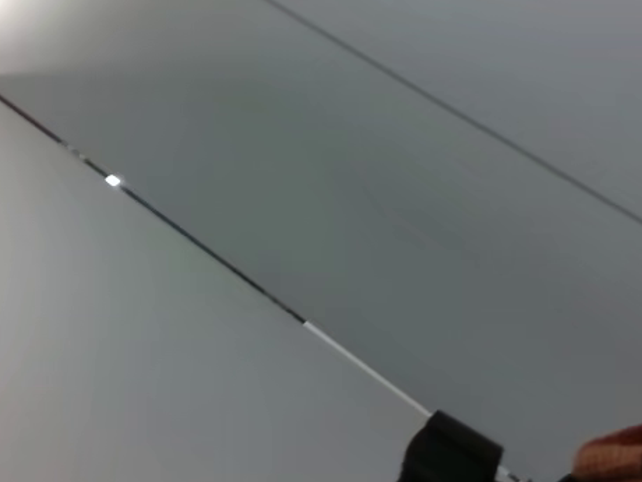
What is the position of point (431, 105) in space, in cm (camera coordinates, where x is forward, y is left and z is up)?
(59.2, -7.8, 9.5)

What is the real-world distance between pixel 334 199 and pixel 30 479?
1.354ft

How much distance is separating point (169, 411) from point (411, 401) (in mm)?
254

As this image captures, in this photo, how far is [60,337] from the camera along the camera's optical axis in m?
0.91

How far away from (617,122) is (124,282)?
610mm

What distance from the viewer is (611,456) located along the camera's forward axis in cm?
17.5

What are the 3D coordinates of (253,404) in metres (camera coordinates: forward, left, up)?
(0.894, 0.071, -0.172)

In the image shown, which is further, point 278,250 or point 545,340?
point 278,250

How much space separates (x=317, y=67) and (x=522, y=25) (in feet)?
0.61

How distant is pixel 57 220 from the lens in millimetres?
987

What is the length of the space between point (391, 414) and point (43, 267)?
0.42 meters

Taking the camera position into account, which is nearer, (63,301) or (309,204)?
(309,204)

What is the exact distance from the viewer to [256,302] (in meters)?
0.95

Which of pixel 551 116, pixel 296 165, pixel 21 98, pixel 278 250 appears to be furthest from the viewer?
pixel 21 98

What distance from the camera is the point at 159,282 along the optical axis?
0.96 meters

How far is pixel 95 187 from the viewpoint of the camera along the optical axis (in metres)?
1.01

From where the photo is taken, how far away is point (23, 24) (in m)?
0.89

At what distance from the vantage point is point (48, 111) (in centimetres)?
99.2

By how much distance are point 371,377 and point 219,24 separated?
422 millimetres

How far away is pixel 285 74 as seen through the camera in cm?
67.1

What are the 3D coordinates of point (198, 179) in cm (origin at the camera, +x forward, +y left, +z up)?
(87.2, 12.6, 6.4)

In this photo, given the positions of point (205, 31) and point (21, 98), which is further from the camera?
point (21, 98)

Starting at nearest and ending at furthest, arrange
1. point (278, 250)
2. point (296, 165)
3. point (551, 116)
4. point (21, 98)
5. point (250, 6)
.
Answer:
point (551, 116) < point (250, 6) < point (296, 165) < point (278, 250) < point (21, 98)
